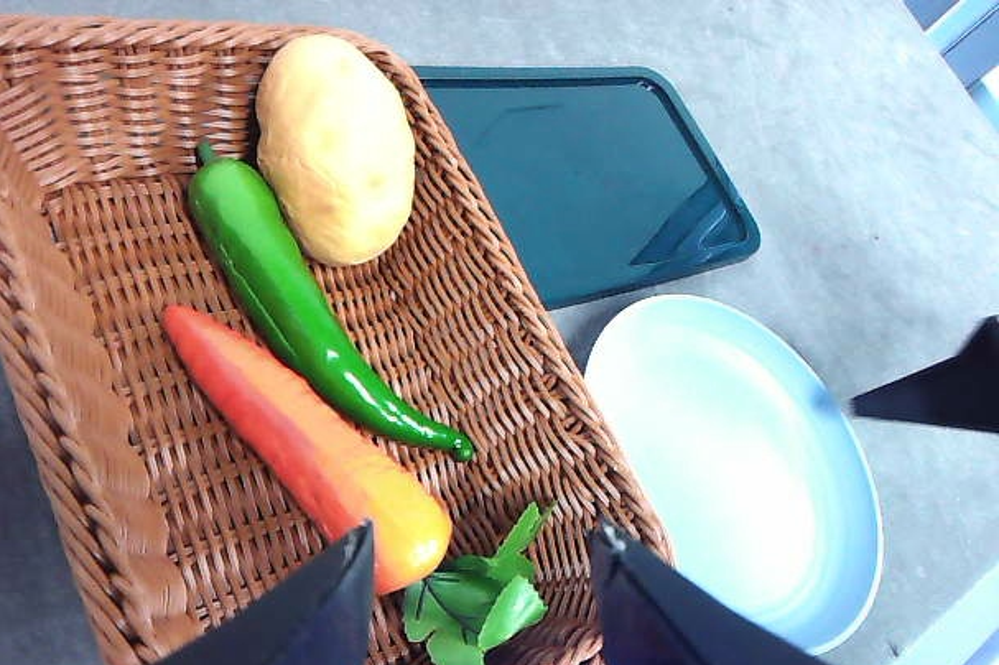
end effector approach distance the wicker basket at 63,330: 12.2 cm
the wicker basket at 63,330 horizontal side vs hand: left
